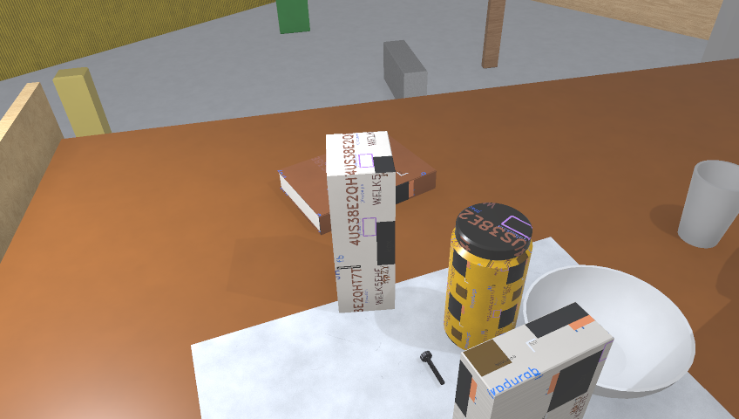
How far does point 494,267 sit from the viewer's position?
0.472m

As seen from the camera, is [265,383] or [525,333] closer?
[525,333]

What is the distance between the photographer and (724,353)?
54.8 cm

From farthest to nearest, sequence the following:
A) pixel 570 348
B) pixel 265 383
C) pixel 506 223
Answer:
1. pixel 265 383
2. pixel 506 223
3. pixel 570 348

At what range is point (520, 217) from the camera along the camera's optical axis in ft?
1.626

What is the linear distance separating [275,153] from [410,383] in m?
0.482

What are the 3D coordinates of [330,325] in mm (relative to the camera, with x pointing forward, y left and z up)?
(590, 43, -128)

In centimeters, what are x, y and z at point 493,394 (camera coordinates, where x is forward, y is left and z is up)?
(32.0, -7.5, -11.1)

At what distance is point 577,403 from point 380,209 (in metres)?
0.237

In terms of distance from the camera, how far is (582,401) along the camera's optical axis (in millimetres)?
389

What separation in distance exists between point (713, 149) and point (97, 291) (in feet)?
3.033

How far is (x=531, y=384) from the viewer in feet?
1.091

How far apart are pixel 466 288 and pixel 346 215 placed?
0.134 meters

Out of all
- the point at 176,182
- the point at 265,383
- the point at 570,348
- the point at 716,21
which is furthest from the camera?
the point at 716,21

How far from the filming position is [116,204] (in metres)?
0.779

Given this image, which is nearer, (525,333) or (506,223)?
(525,333)

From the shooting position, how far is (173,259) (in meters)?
0.682

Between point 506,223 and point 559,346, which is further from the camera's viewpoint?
point 506,223

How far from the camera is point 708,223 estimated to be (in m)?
0.647

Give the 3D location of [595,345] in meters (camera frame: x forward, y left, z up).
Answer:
(0.346, -0.147, -0.088)

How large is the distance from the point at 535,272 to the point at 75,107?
1.241m

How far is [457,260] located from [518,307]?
0.087 m

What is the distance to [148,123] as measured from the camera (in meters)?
2.611
